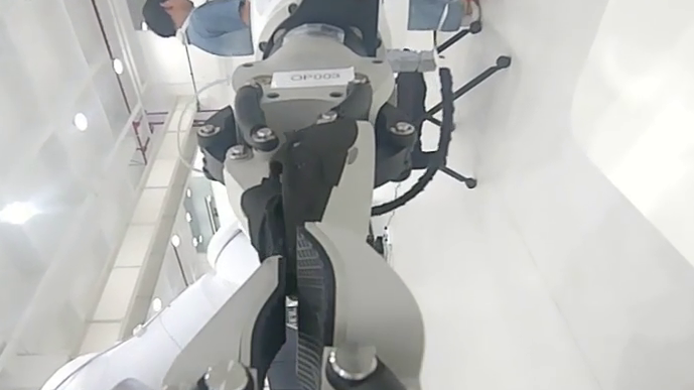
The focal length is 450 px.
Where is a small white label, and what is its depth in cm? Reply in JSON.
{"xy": [287, 79], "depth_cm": 19.4}
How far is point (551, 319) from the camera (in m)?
1.715
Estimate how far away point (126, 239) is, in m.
5.668
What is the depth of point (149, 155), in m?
6.311
